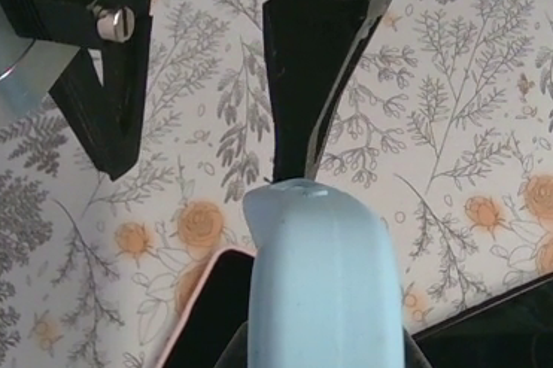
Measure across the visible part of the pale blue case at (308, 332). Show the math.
Real size ≈ 1.5 cm
Endpoints: (249, 334), (403, 330)
Size in pixels = √((403 − 249)² + (334 − 330)²) = 154 px
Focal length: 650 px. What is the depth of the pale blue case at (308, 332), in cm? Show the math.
Depth = focal length × real size / size in pixels = 650 × 1.5 / 154 = 6.3 cm
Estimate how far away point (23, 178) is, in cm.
38.7
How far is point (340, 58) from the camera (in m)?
0.148
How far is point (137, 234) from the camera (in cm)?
37.3
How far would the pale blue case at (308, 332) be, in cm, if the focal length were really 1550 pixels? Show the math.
Depth = focal length × real size / size in pixels = 1550 × 1.5 / 154 = 15.1 cm
